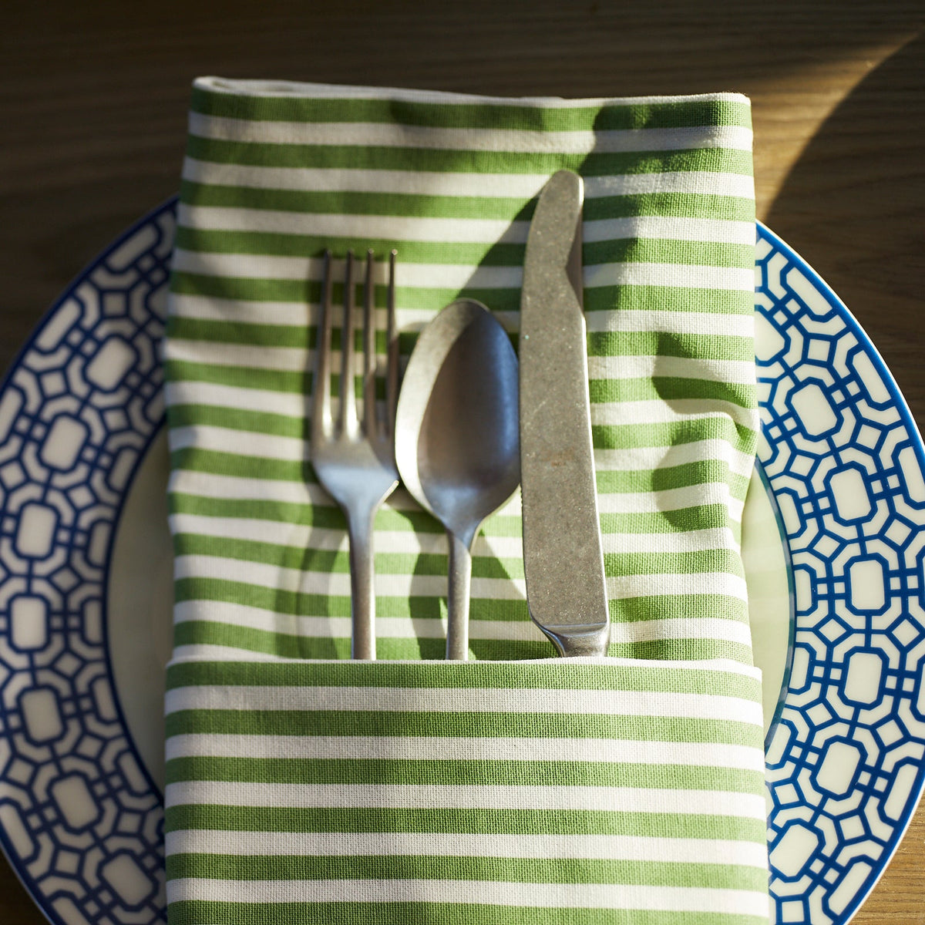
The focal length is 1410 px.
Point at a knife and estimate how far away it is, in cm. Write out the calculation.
Location: (560, 433)
Edge pixels: (552, 177), (567, 655)
Size in pixels = √((567 − 552)² + (655 − 177)²) = 478 px
Physical size ≈ 13.0 cm
Depth = focal length × physical size / size in pixels = 1410 × 13.0 / 478 = 38.3 cm
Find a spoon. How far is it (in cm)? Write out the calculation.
Location: (459, 438)
Edge pixels: (456, 660), (462, 299)
Size in pixels = √((462 − 456)² + (660 − 299)²) = 361 px
Physical size ≈ 10.3 cm
Depth = focal length × physical size / size in pixels = 1410 × 10.3 / 361 = 40.2 cm
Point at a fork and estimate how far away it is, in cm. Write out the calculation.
Location: (355, 436)
Edge pixels: (350, 250), (361, 656)
Size in pixels = √((361 − 350)² + (656 − 250)²) = 406 px
Physical size ≈ 11.6 cm
Depth = focal length × physical size / size in pixels = 1410 × 11.6 / 406 = 40.3 cm
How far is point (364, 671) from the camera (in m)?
0.362
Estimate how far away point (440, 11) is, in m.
0.480
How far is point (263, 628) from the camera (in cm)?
39.1
